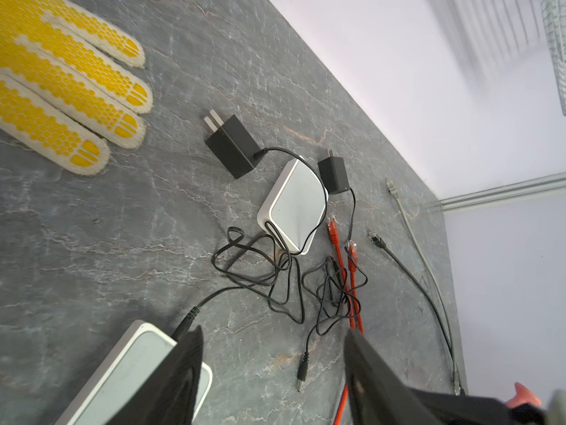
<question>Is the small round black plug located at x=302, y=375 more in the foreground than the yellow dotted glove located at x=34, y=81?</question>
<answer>no</answer>
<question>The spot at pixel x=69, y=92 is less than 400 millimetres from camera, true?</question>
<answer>yes</answer>
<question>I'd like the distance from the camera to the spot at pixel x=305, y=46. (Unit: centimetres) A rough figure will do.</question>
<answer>42 centimetres</answer>
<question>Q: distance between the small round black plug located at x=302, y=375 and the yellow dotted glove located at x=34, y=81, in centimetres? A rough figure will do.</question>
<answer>33 centimetres</answer>
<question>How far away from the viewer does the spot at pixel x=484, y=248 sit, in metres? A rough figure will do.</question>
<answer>0.77 metres</answer>
